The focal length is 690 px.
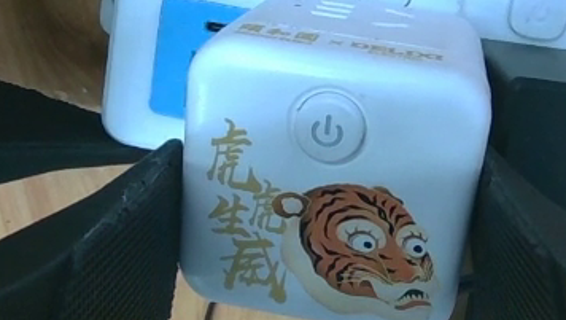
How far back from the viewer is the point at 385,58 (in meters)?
0.123

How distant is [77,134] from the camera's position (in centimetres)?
19.5

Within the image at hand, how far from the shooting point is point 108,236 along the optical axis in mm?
105

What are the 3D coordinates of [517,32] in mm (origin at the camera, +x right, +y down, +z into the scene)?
(63, -34, 176)

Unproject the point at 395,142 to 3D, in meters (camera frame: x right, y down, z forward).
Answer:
(0.021, -0.003, 0.124)

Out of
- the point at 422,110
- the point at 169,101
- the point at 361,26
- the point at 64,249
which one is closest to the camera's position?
the point at 64,249

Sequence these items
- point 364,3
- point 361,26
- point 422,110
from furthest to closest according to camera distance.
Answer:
point 364,3 → point 361,26 → point 422,110

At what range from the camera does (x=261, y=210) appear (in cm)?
13.4

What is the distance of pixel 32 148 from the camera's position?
0.180 metres

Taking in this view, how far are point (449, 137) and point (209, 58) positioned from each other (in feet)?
0.150

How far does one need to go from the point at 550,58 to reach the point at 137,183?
0.100 m

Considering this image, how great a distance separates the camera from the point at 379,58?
12.3cm

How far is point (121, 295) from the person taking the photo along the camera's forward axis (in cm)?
11.2

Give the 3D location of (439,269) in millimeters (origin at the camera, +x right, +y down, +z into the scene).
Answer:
(30, 21, 131)

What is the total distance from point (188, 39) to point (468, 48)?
0.269 ft

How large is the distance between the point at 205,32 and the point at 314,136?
2.85 inches

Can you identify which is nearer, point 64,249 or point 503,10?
point 64,249

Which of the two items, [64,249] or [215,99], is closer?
[64,249]

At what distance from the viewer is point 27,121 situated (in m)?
0.190

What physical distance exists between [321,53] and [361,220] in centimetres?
3.2

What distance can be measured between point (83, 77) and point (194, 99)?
113 mm

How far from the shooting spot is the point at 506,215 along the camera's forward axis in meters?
0.107
